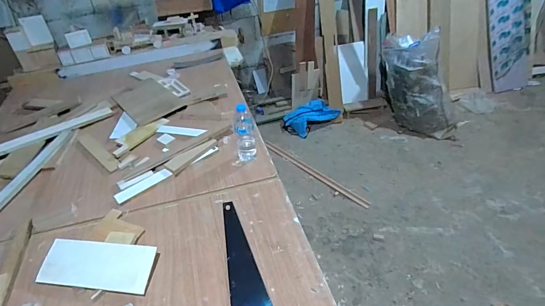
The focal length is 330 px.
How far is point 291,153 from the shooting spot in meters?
2.356

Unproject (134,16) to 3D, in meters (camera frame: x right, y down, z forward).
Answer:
(-1.000, -0.980, 2.311)

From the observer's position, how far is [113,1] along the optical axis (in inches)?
86.27

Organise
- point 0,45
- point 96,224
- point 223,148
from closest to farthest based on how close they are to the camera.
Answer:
point 96,224 → point 223,148 → point 0,45

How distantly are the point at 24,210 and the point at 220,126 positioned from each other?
74.3 centimetres

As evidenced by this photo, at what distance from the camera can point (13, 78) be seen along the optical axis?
1705 millimetres

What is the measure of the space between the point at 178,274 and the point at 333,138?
183.9 centimetres

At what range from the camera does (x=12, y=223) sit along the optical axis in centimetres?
99.8

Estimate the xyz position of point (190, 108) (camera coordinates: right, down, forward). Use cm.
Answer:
(-36.1, -19.7, 142.1)

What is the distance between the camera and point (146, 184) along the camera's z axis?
1.094m

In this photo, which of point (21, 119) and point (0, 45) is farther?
point (0, 45)

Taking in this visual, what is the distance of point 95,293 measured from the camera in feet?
2.612

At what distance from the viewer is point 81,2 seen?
210.3 cm

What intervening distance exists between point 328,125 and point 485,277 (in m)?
1.407

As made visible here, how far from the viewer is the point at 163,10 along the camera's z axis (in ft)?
7.141

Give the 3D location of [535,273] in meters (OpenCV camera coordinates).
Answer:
(1.199, 0.555, 1.598)

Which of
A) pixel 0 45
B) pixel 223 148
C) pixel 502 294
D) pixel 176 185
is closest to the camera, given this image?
pixel 176 185

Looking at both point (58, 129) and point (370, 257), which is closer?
point (58, 129)

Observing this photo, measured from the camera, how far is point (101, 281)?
812mm

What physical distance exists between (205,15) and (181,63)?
664 millimetres

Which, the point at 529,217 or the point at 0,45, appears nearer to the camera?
the point at 529,217

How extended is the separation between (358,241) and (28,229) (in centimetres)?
145.5

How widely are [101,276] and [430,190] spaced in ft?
6.146
